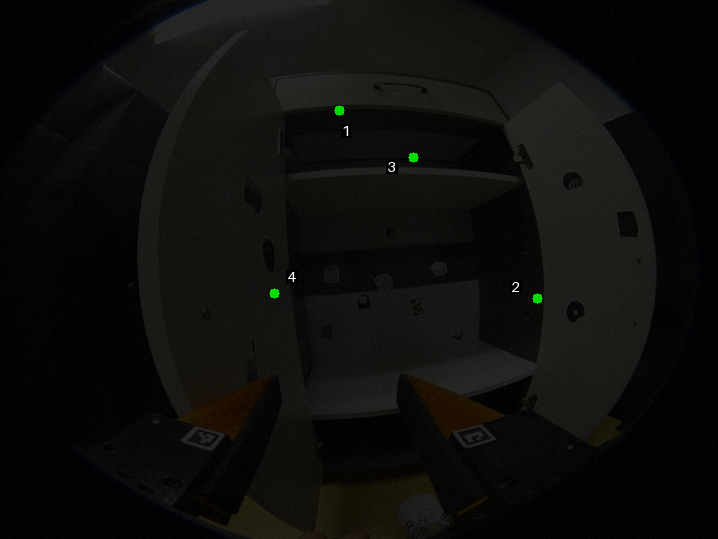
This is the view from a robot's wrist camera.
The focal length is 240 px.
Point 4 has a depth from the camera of 0.24 meters.
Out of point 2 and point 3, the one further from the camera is point 3.
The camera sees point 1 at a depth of 0.36 meters.
